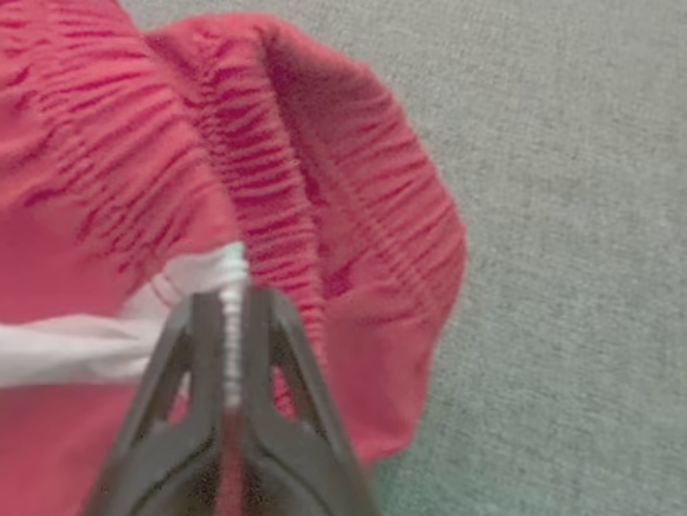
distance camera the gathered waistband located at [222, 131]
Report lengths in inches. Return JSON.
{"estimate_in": 4.8}
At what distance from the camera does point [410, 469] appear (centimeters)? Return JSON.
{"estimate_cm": 16.1}
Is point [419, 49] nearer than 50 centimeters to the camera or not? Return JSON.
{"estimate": true}
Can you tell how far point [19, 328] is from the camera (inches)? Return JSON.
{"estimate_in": 4.4}
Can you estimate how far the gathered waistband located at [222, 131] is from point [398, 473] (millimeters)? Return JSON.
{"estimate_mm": 76}
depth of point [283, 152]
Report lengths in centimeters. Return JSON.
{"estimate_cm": 12.3}
